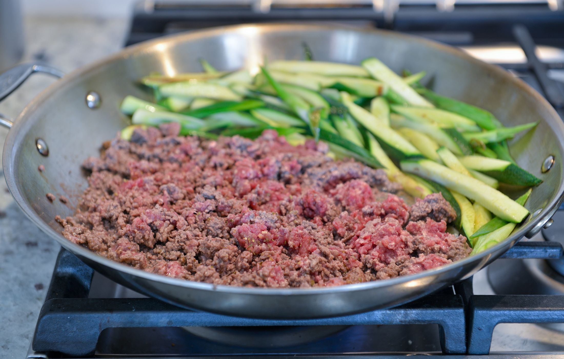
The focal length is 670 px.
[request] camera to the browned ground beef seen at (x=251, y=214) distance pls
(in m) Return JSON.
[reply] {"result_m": 0.340}
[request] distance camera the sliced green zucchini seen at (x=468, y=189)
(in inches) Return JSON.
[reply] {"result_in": 14.8}
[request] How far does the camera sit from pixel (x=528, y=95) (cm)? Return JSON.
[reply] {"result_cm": 40.4}
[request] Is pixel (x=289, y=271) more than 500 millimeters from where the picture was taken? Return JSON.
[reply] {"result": false}
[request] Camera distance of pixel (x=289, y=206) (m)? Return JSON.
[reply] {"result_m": 0.359}
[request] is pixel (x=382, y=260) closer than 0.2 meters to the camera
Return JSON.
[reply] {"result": false}
